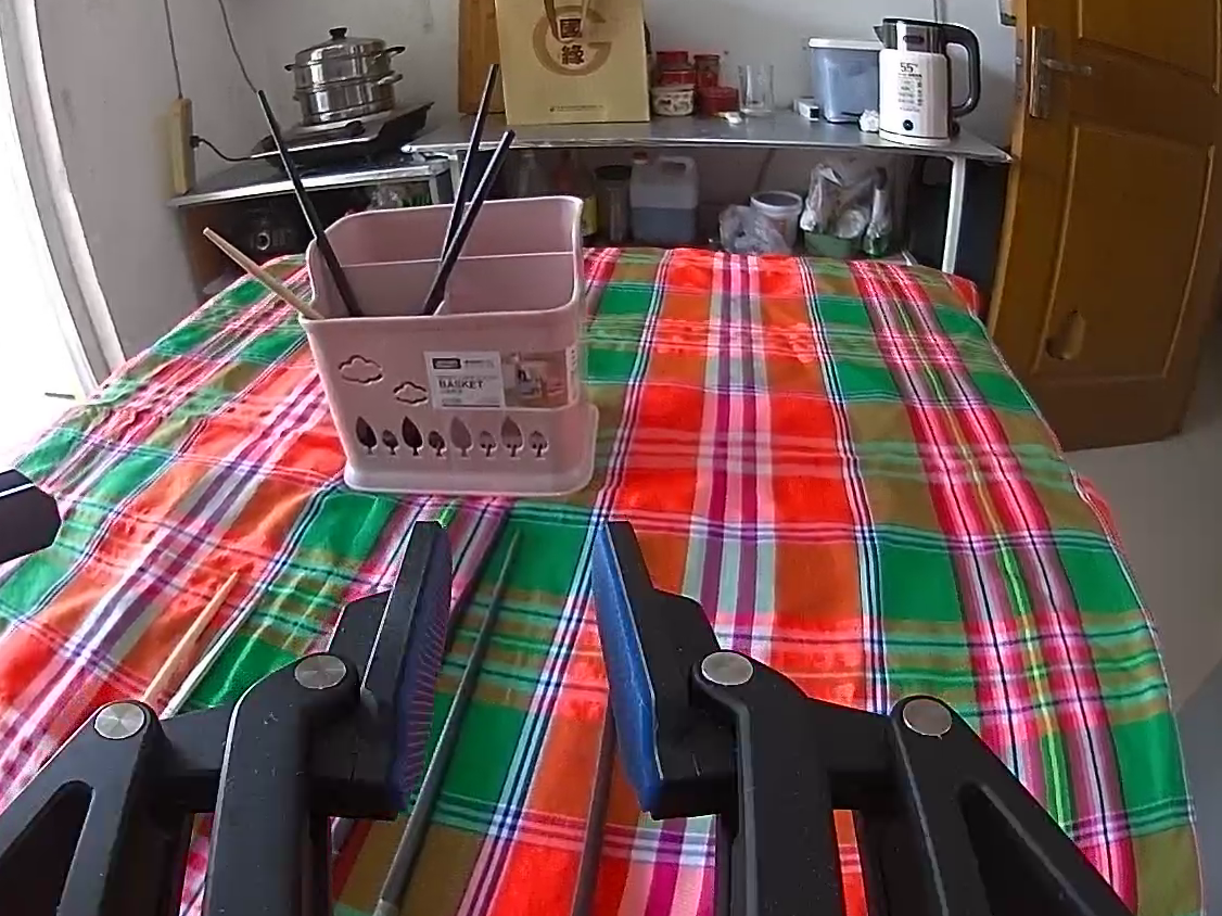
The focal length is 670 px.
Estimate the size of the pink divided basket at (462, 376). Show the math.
Actual size ≈ 17.1 cm
Edge pixels: (438, 205), (459, 492)
Size in the image = sqrt((459 - 438)^2 + (492 - 205)^2) = 288 px
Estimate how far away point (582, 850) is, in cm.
18.9
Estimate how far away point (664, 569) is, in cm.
30.2
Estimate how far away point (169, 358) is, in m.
0.57
